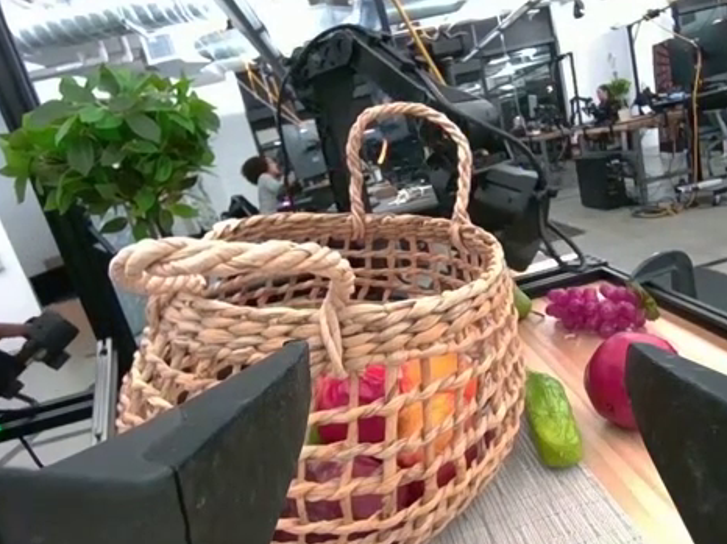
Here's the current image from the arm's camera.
How far to the side of the end effector does the basket near (375,286) lie?
=> left 6.7 cm
How far should I advance the hand so its fingertips are level with the basket near (375,286)?
=> 36.8 cm
